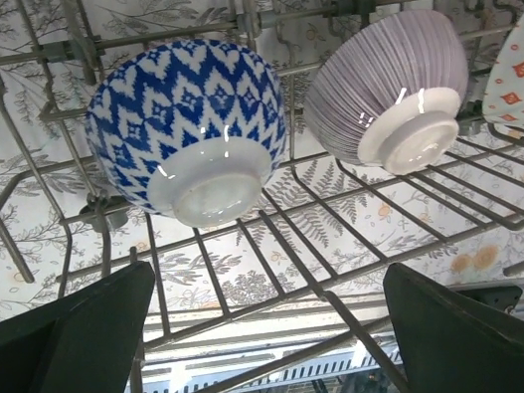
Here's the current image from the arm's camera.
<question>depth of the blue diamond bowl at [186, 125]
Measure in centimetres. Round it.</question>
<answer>18 centimetres</answer>
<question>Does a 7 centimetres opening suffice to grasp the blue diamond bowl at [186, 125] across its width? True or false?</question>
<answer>false</answer>
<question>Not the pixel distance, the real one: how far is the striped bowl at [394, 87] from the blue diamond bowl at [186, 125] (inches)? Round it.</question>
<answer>5 inches</answer>
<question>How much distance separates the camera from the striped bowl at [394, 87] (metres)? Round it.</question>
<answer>0.21 metres</answer>
